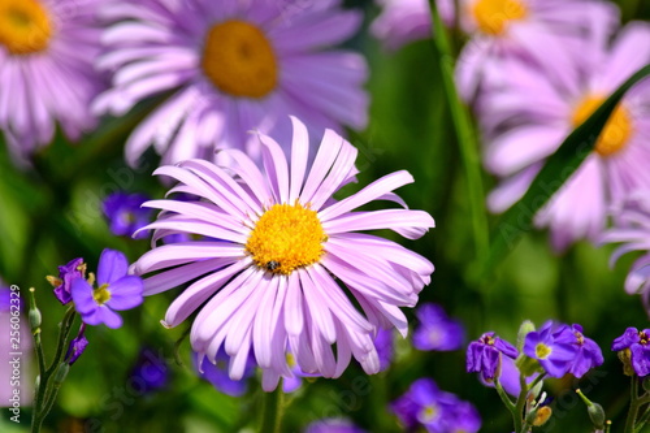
the lilac petal near 382,221 depth from viewpoint: 250 mm
the pink aster flower near 285,259 depth from viewpoint: 248 mm
measured depth of the yellow disc floret near 286,238: 250 mm
sensor-to-point at 325,315 distance: 234 mm
